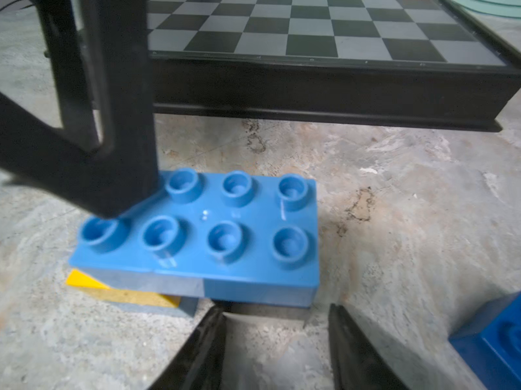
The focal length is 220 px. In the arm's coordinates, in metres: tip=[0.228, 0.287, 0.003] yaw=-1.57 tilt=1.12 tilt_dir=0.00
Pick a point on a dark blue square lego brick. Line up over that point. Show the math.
Dark blue square lego brick: at (517, 345)
Spot straight below the gripper: (274, 317)
Gap right in the picture ~ 0.082 m
Gap up in the picture ~ -0.010 m
Picture right, in the arm's axes = (cos(yaw), sin(yaw)) = (cos(-1.57), sin(-1.57)) = (0.001, -1.000)
Picture up, in the arm's axes = (-sin(yaw), cos(yaw)) = (1.000, 0.001)
Move = gap right * picture right + gap up * picture up = 0.082 * (0.001, -1.000) + (-0.010) * (1.000, 0.001) = (-0.010, -0.082) m
Target = tip + move = (0.228, 0.287) + (-0.010, -0.082) = (0.218, 0.205) m
Distance to move = sqrt((-0.010)**2 + (-0.082)**2) = 0.083 m
Lined up before moving (within 0.02 m)? 0.083 >= 0.02, so no
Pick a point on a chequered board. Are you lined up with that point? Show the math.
Chequered board: at (381, 30)
Spot straight below the gripper: (274, 317)
Gap right in the picture ~ 0.094 m
Gap up in the picture ~ 0.212 m
Picture right, in the arm's axes = (cos(yaw), sin(yaw)) = (cos(-1.57), sin(-1.57)) = (0.001, -1.000)
Picture up, in the arm's axes = (-sin(yaw), cos(yaw)) = (1.000, 0.001)
Move = gap right * picture right + gap up * picture up = 0.094 * (0.001, -1.000) + 0.212 * (1.000, 0.001) = (0.212, -0.094) m
Target = tip + move = (0.228, 0.287) + (0.212, -0.094) = (0.440, 0.193) m
Distance to move = sqrt(0.212**2 + (-0.094)**2) = 0.232 m
Lined up (within 0.02 m)? 0.232 >= 0.02, so no
